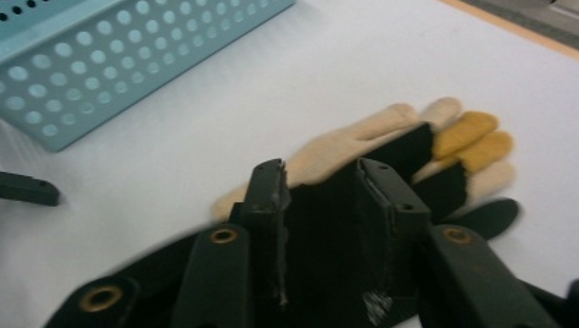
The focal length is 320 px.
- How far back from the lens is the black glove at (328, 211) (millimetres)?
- 185 millimetres
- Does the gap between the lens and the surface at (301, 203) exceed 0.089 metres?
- yes
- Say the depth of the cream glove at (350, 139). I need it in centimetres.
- 20.2 centimetres
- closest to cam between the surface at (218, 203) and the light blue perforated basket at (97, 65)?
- the surface at (218, 203)
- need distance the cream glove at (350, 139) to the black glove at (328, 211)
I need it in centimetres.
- 4.9 centimetres
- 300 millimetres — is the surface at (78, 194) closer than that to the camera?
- yes
